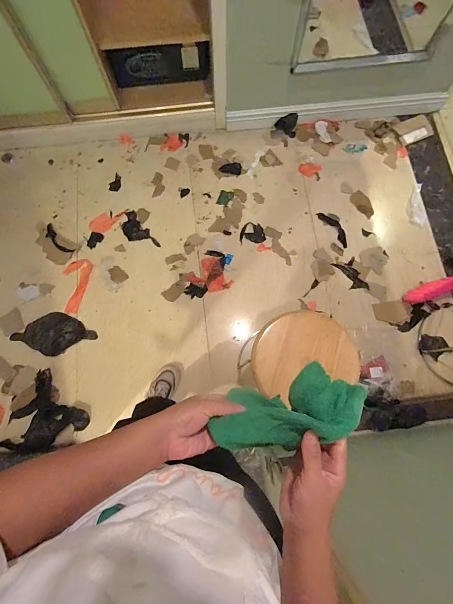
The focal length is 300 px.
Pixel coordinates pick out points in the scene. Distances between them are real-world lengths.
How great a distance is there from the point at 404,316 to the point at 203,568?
1310mm

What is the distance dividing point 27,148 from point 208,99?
899 millimetres

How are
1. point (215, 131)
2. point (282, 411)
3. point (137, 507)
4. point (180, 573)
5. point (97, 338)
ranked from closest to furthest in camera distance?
point (180, 573)
point (137, 507)
point (282, 411)
point (97, 338)
point (215, 131)

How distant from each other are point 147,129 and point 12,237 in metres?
0.813

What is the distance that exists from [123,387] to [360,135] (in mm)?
1627

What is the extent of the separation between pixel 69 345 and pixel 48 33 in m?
1.194

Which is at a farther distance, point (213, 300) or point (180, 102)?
point (180, 102)

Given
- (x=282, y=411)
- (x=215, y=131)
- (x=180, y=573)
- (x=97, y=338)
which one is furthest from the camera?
(x=215, y=131)

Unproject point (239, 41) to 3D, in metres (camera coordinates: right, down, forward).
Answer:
(0.048, -0.991, 1.150)

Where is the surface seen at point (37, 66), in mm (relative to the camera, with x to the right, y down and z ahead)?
(-754, -936, 1203)

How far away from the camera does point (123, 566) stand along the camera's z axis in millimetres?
198

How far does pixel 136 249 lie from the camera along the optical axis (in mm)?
1338

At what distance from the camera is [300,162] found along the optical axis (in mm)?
1481

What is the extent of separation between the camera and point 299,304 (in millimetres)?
1280

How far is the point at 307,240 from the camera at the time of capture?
135.6cm

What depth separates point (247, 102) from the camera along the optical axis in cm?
139.1

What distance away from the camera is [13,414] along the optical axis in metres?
1.158

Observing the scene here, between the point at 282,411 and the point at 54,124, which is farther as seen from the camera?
the point at 54,124

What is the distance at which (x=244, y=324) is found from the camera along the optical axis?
1.258 meters

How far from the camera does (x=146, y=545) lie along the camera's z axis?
0.219m

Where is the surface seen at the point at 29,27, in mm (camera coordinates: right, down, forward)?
(-717, -997, 1099)

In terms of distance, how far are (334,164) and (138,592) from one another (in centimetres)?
166.4

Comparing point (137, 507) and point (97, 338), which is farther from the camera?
point (97, 338)
